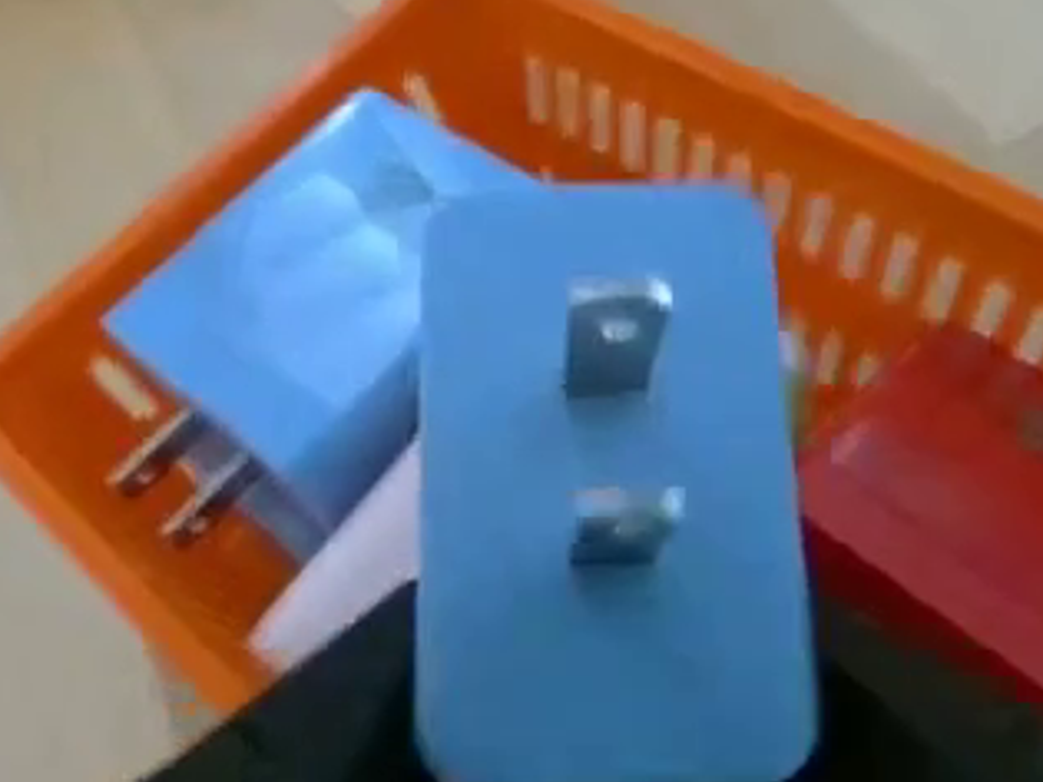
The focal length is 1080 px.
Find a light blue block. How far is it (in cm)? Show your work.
Location: (614, 677)
Edges: (425, 490), (793, 490)
Size in the image = 793 − 425 = 368 px
True size ≈ 2.7 cm
Depth = focal length × true size / size in the image = 1080 × 2.7 / 368 = 7.9 cm
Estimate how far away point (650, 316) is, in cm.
7.4
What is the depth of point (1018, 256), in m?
0.133
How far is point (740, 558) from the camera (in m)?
0.078
